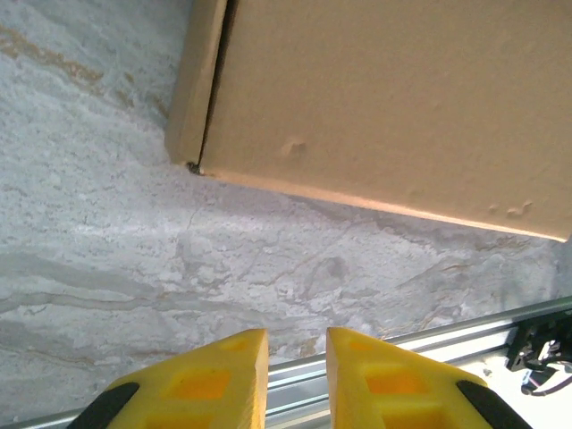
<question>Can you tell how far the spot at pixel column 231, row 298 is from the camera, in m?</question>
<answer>0.222</answer>
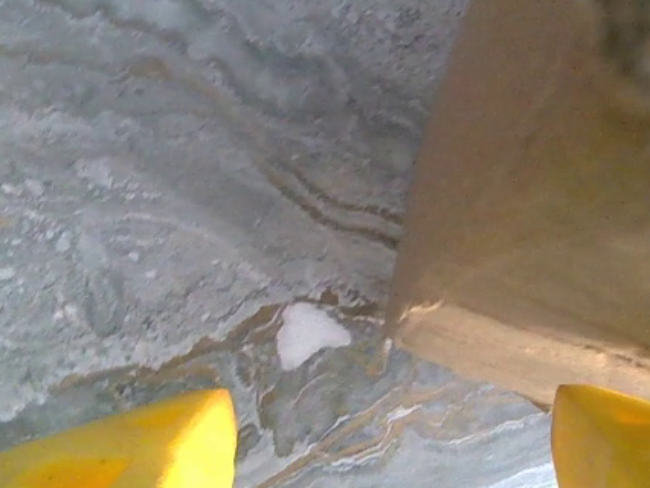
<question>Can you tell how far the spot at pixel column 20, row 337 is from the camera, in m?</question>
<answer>0.166</answer>
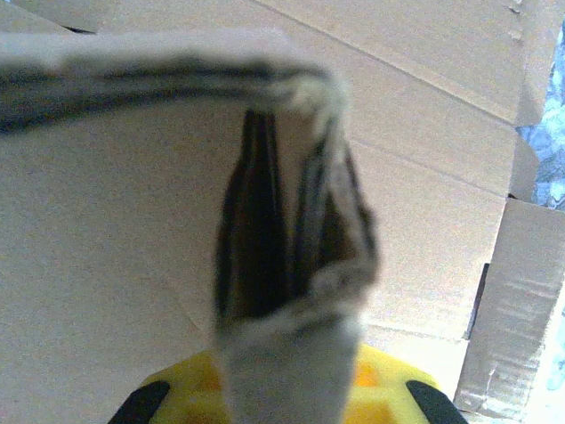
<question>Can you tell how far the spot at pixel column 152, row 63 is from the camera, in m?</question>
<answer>0.170</answer>
